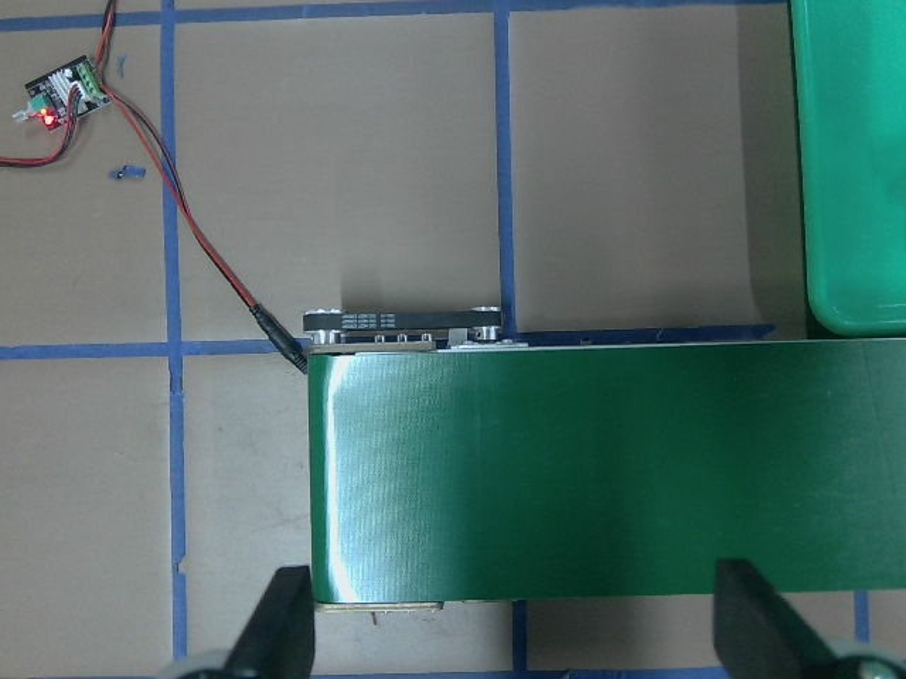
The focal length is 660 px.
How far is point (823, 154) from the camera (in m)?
0.460
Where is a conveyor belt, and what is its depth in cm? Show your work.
Location: (593, 467)
Opposite edges: (606, 348), (613, 594)
Size in pixels = √((613 - 606)² + (594 - 348)²) = 246 px
Actual size ≈ 14.6 cm
Depth = focal length × actual size / size in pixels = 660 × 14.6 / 246 = 39.2 cm
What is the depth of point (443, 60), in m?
0.470
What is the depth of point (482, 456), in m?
0.393
